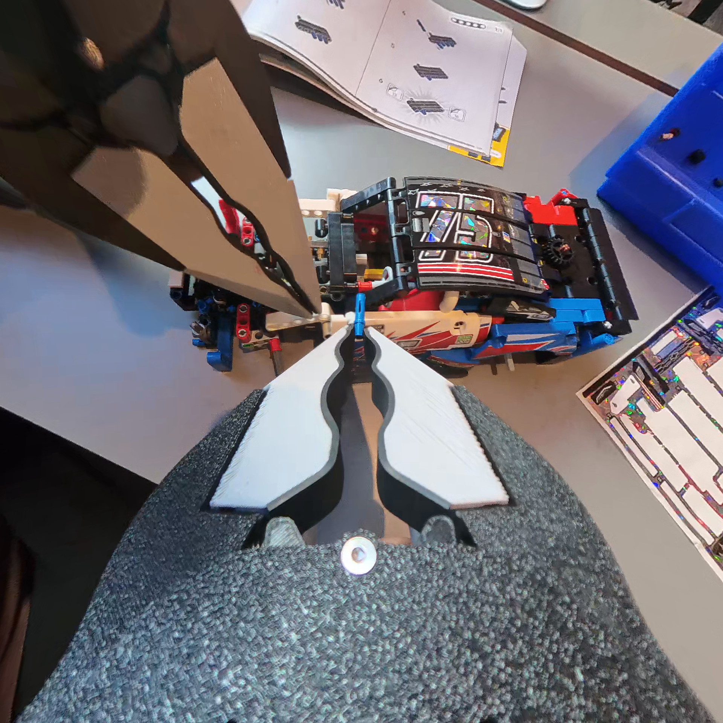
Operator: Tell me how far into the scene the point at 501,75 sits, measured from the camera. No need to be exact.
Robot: About 32 cm.
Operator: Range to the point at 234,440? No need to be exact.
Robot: About 8 cm.
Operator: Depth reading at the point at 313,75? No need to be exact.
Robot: About 27 cm.
